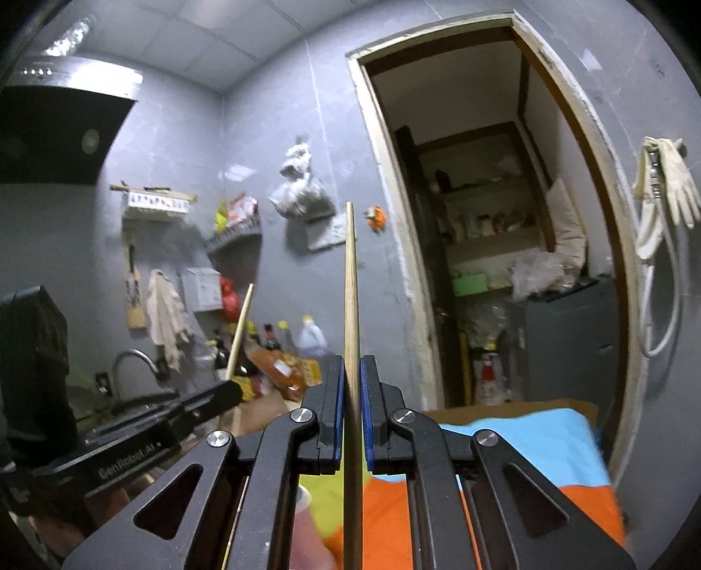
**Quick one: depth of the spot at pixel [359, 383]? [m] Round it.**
Somewhere near 0.11 m.

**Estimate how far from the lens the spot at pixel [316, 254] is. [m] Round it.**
0.88 m.

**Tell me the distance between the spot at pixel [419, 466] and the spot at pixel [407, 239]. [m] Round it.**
Around 0.75 m.

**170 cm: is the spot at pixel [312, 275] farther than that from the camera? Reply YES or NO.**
NO

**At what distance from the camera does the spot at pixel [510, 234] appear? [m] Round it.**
Roughly 1.68 m.

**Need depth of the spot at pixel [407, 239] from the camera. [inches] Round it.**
30 in from the camera.

